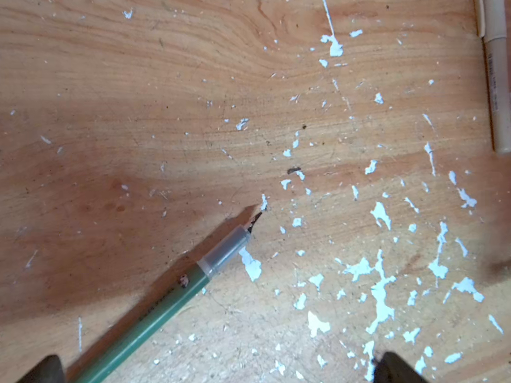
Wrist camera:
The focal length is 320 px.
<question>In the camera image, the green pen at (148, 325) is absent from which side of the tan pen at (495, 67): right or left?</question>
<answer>right</answer>
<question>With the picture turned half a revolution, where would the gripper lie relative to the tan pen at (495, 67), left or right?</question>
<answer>right</answer>
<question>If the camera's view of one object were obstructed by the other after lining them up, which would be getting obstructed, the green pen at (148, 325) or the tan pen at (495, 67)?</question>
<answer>the tan pen</answer>
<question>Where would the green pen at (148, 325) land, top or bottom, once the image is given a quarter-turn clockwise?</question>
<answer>top</answer>
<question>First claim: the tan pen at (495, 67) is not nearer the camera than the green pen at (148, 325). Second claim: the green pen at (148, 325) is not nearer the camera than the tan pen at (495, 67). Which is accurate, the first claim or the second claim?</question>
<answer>the first claim</answer>
